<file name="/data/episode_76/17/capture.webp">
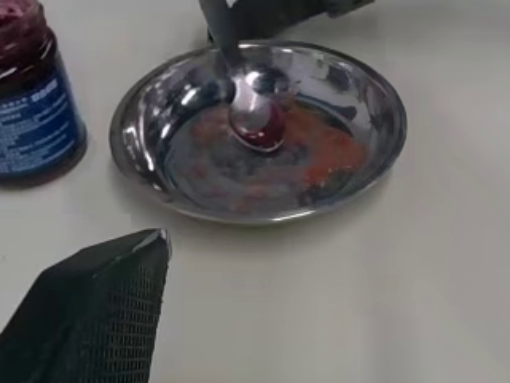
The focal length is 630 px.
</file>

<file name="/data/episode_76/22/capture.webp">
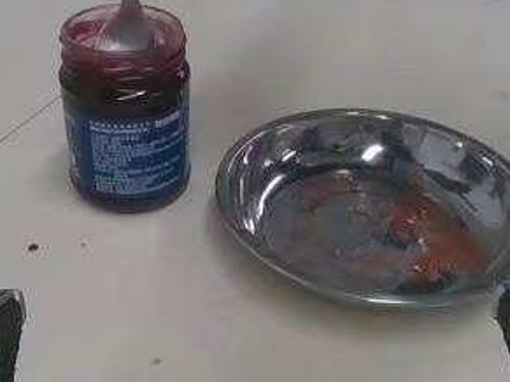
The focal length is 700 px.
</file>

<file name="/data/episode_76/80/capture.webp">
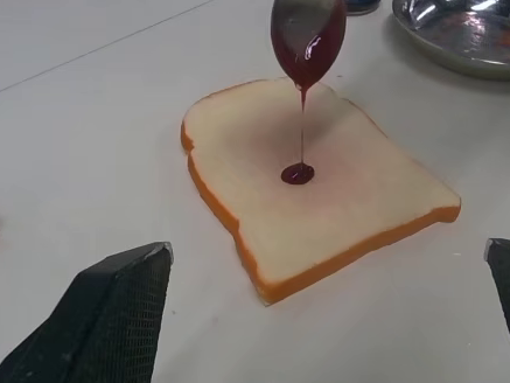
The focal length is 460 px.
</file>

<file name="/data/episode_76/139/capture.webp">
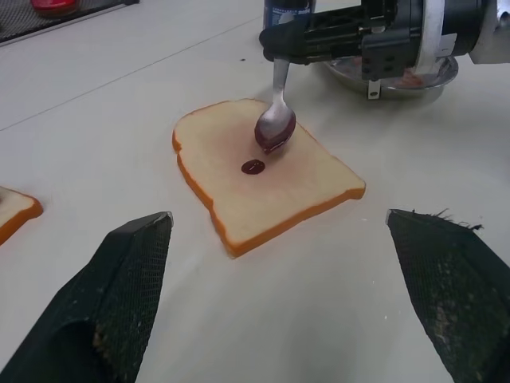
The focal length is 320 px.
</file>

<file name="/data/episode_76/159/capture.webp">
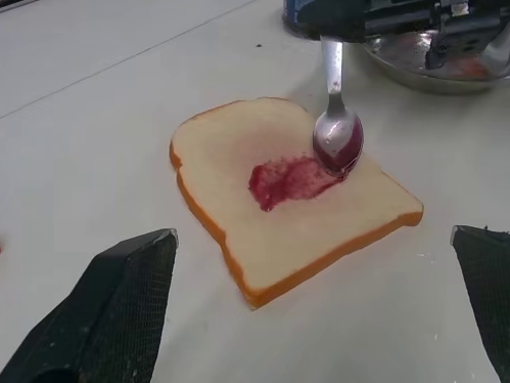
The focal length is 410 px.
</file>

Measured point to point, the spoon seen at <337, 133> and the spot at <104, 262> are 0.168 m apart.
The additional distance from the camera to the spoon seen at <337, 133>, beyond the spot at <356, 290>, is 0.033 m.
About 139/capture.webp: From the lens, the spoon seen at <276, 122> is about 0.211 m away.
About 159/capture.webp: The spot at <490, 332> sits 0.080 m from the camera.
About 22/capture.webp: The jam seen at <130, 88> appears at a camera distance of 0.281 m.
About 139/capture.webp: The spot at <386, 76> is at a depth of 0.214 m.
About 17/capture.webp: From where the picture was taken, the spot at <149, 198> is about 0.301 m away.
